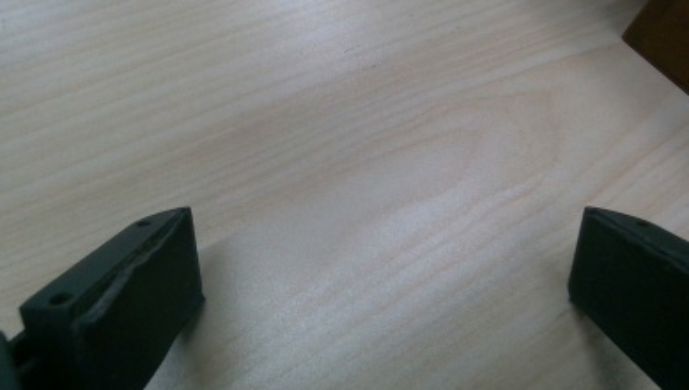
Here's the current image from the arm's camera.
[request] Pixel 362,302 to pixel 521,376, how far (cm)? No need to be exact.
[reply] 4 cm
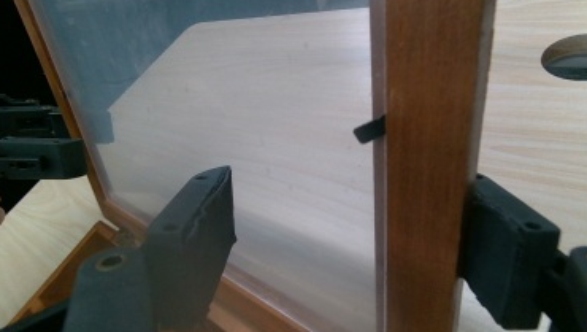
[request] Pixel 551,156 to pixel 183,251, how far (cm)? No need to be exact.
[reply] 22 cm
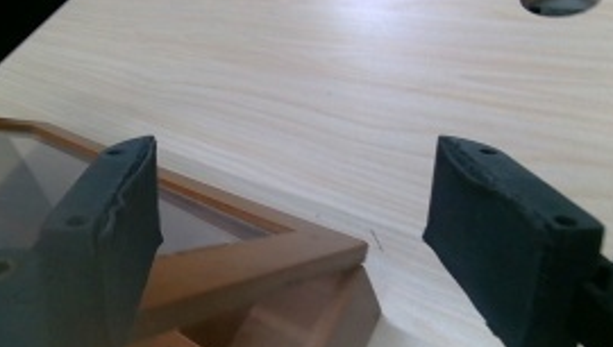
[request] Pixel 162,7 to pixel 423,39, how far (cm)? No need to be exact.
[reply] 29 cm
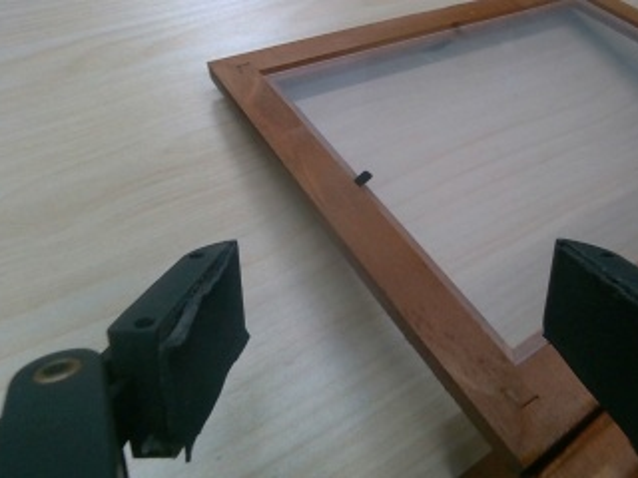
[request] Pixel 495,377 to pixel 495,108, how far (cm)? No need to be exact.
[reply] 18 cm
